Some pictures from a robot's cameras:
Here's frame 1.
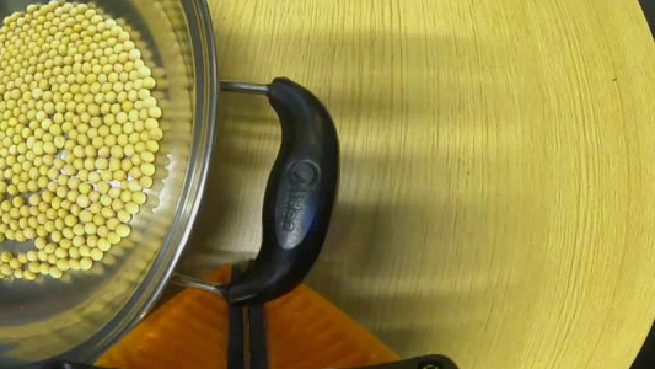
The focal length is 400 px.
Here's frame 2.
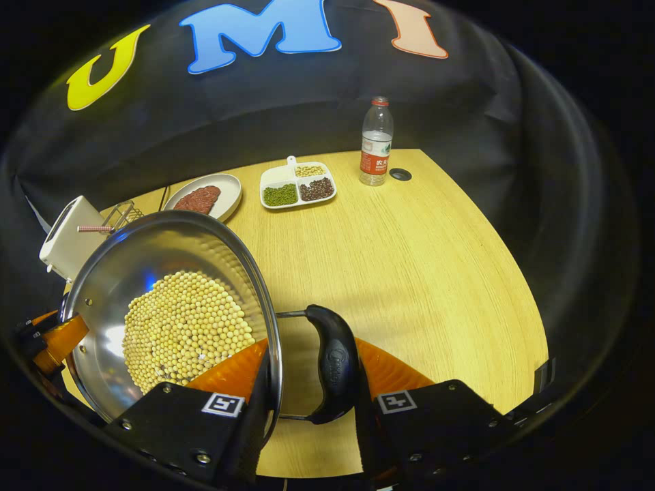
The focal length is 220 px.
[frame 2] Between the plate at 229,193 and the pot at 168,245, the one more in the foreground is the pot.
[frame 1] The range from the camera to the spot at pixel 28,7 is 6 in.
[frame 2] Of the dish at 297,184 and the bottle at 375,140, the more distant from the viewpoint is the dish.
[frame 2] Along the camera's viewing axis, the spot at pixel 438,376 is 8 in out.
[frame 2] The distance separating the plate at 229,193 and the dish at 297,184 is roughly 6 in.
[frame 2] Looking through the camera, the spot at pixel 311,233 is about 15 in away.
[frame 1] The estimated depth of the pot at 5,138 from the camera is 6 in.
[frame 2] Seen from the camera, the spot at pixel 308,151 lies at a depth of 21 in.
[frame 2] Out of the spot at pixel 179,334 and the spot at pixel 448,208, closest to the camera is the spot at pixel 179,334.
